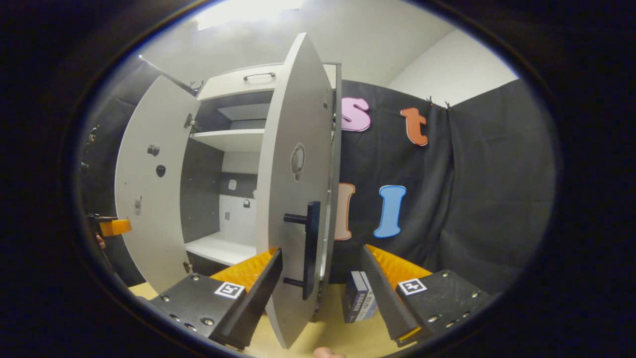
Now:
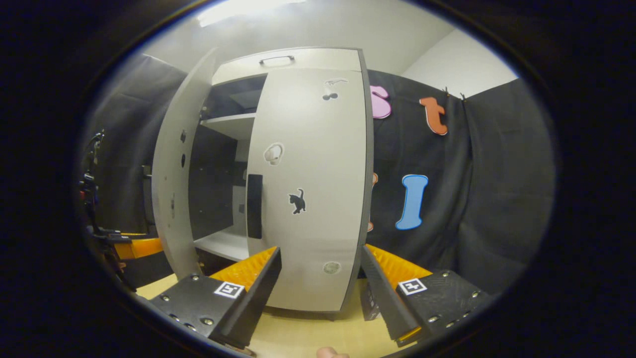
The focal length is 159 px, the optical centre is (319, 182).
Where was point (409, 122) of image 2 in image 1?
[388, 134]
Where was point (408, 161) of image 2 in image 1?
[386, 172]
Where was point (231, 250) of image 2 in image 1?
[220, 254]
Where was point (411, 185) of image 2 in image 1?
[389, 195]
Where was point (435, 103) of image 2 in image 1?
[416, 114]
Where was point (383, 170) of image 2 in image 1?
[361, 181]
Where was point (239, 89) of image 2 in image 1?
[225, 104]
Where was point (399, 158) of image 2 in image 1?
[377, 170]
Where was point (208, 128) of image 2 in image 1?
[197, 140]
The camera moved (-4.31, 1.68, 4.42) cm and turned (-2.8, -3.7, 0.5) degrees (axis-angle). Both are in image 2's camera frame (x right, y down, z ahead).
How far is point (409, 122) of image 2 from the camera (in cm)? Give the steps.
Same point in image 1: (388, 134)
Lens distortion: too large to triangulate
Depth by eye: about 63.0 cm
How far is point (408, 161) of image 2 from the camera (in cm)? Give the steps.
Same point in image 1: (386, 172)
Lens distortion: too large to triangulate
Depth by eye: about 64.2 cm
